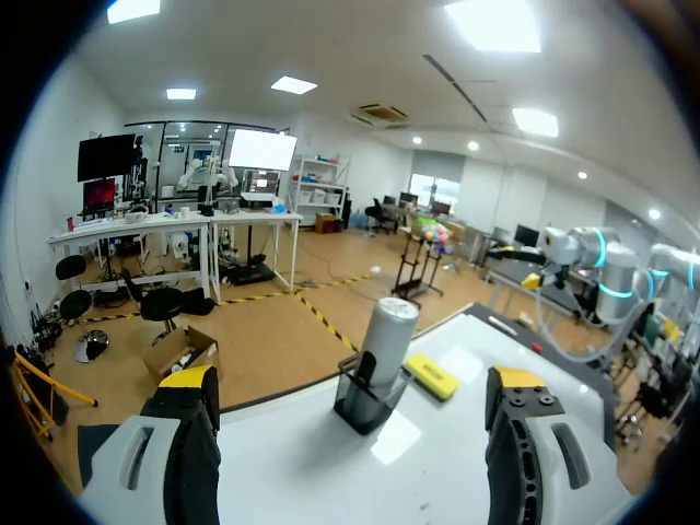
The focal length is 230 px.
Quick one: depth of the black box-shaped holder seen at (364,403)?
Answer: Its depth is about 24.6 cm.
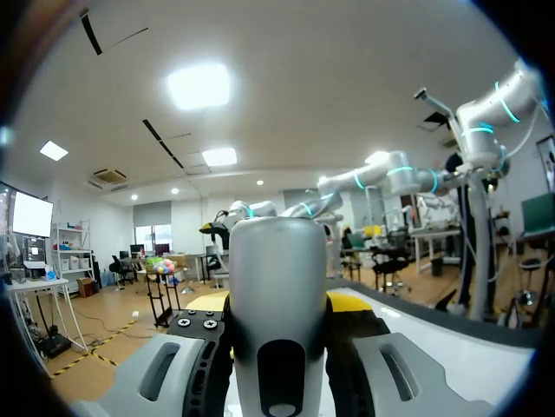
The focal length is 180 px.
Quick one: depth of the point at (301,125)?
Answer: Its depth is about 261.8 cm.
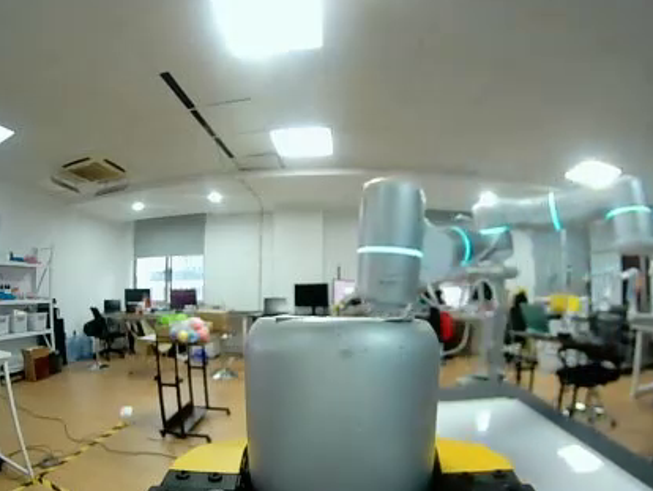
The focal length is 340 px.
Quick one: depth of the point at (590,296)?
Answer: Its depth is about 411.4 cm.
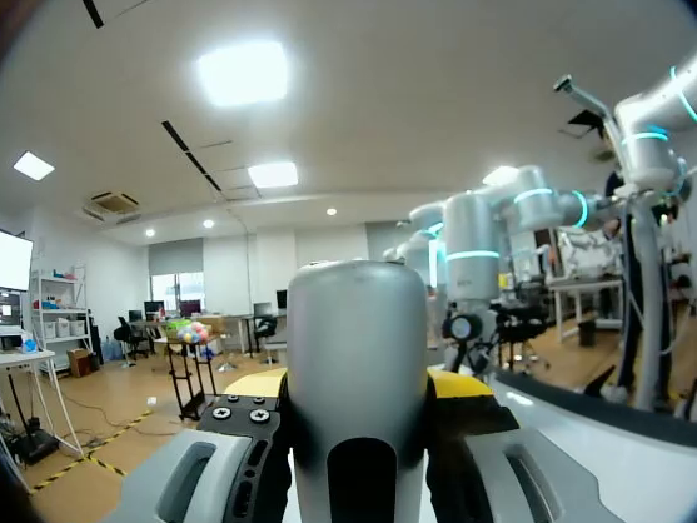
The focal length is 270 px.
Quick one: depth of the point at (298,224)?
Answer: Its depth is about 533.5 cm.
